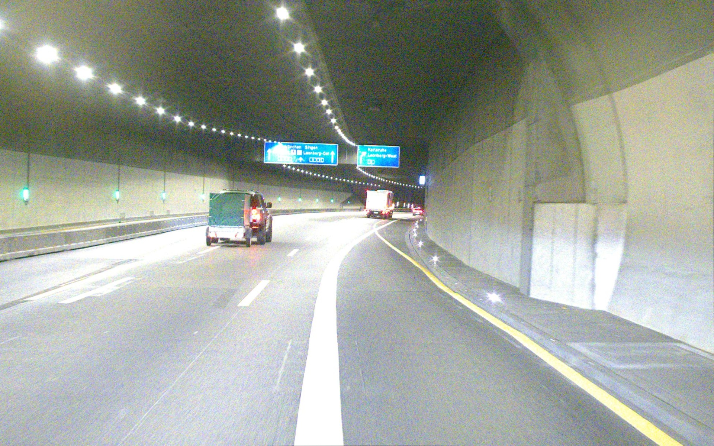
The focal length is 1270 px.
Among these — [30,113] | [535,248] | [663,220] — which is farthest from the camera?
[30,113]

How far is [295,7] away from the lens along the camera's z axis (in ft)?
73.7

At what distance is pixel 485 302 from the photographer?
1968 centimetres

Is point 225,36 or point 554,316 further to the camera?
point 225,36

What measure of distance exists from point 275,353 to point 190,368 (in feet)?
4.68

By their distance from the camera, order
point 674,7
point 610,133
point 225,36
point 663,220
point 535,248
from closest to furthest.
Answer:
1. point 674,7
2. point 663,220
3. point 610,133
4. point 535,248
5. point 225,36

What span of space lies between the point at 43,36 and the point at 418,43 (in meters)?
8.73

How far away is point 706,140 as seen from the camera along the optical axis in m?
13.9

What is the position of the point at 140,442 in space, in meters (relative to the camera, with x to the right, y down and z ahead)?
(-1.34, 1.39, 7.95)

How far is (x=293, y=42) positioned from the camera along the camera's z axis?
28.8m

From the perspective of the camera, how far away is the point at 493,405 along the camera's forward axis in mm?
9652

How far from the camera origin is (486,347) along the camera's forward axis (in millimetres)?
13721

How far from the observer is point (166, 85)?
42044 millimetres

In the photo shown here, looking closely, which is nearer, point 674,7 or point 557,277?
point 674,7

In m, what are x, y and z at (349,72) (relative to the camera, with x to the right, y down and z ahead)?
(-0.13, -3.99, 35.00)

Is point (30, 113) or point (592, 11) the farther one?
point (30, 113)

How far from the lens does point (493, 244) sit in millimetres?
28204

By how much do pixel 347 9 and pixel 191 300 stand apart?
6.82m

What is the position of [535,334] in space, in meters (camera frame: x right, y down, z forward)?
(2.11, 1.35, 14.91)

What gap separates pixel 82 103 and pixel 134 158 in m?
19.1

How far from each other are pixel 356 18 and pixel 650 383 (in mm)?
15239

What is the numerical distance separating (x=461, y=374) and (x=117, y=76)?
1156 inches

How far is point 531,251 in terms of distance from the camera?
2207 centimetres
